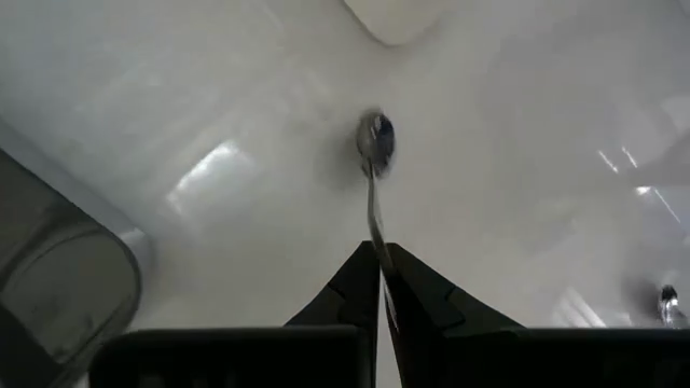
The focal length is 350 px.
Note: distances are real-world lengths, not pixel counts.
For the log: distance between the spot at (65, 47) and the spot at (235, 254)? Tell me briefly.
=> About 0.150 m, straight-line.
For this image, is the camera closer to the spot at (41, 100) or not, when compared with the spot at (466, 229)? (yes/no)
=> yes
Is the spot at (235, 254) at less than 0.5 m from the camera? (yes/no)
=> yes
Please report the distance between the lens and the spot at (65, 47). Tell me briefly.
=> 0.192 m, roughly.
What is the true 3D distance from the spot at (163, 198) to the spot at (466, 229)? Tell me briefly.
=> 0.218 m or so.
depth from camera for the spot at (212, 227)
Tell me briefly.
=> Looks like 0.214 m.
